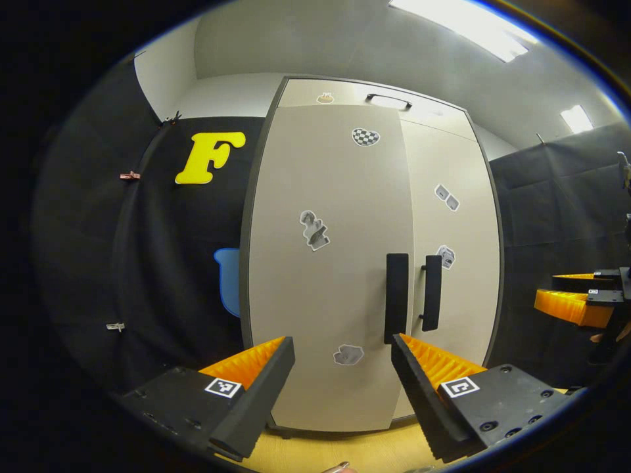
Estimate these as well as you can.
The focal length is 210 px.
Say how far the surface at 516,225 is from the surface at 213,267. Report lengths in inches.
59.8 inches
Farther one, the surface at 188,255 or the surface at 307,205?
the surface at 188,255
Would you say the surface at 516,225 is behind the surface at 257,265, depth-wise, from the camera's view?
yes
